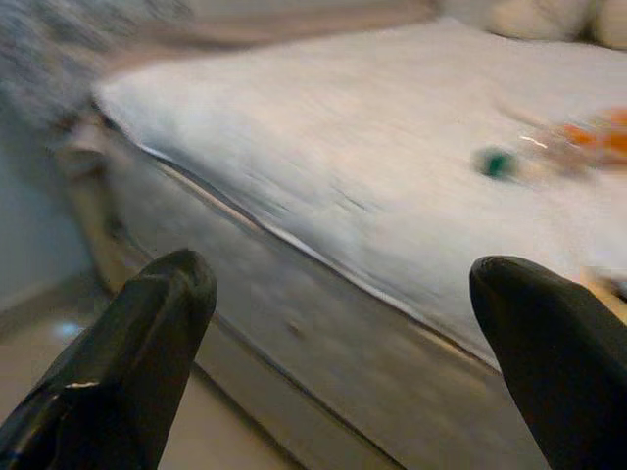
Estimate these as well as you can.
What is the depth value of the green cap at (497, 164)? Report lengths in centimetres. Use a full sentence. The distance between the lens and the green cap at (497, 164) is 42.7 cm.
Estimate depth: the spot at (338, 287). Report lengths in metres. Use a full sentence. Along the camera's viewing axis, the spot at (338, 287) is 0.434 m out.
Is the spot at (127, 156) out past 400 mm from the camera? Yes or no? Yes.
